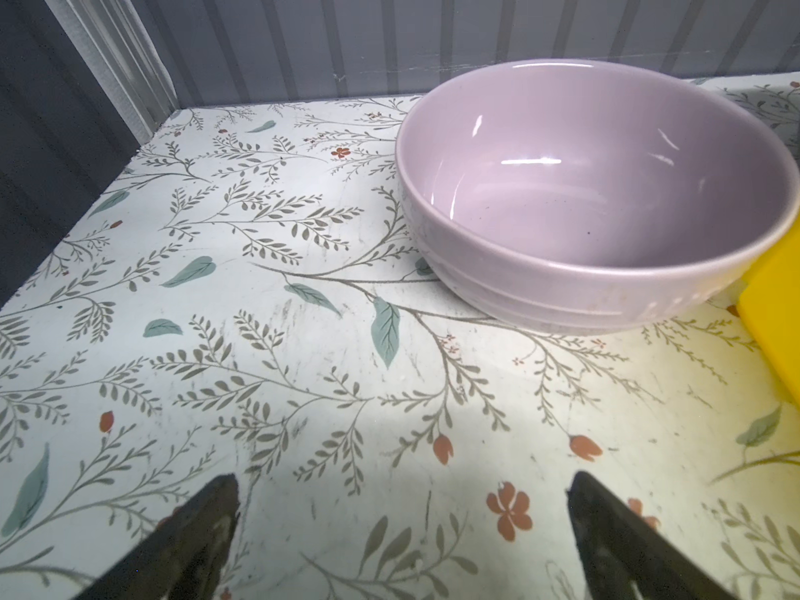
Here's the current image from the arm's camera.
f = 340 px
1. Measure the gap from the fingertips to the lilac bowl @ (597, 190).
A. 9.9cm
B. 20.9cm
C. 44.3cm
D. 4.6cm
B. 20.9cm
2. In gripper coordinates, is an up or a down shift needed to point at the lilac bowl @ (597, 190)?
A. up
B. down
A. up
